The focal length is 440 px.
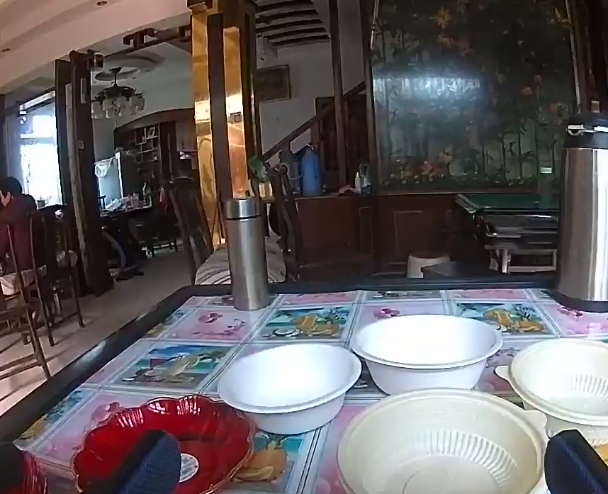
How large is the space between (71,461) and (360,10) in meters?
3.677

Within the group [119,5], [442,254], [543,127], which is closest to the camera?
[442,254]

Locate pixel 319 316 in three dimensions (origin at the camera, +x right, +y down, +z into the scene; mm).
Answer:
(23, 106, 660)

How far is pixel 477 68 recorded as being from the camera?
3.167 metres

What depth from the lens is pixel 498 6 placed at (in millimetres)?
2994

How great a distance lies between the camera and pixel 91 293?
4.190m

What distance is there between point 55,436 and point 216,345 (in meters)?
0.262

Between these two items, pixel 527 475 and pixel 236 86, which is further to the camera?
pixel 236 86

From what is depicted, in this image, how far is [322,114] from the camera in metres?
3.593

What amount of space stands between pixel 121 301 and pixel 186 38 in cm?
253.4

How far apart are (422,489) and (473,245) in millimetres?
2425

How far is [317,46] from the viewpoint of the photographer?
5.182 meters

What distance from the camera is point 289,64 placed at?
5.298 metres

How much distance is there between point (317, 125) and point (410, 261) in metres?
1.633

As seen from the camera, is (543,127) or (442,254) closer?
(442,254)

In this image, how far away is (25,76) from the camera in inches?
152.67

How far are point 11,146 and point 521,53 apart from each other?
5647 millimetres

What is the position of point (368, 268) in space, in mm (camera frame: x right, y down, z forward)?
(359, 122, 2423)

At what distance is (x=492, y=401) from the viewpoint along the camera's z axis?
0.289 metres

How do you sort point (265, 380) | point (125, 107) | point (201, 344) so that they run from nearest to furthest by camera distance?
point (265, 380) < point (201, 344) < point (125, 107)

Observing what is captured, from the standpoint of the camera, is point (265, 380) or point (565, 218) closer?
point (265, 380)

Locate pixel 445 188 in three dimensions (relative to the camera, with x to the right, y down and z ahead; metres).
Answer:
(1.132, -0.491, 3.395)

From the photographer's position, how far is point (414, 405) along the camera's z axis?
0.997 feet
